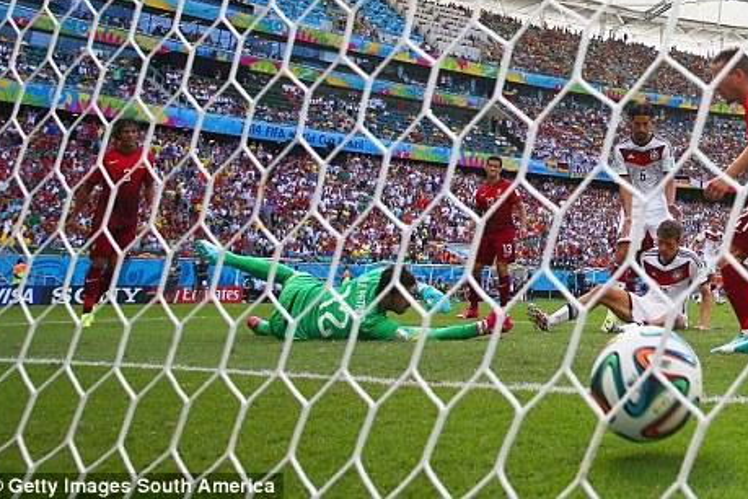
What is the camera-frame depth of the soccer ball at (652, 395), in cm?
198.9
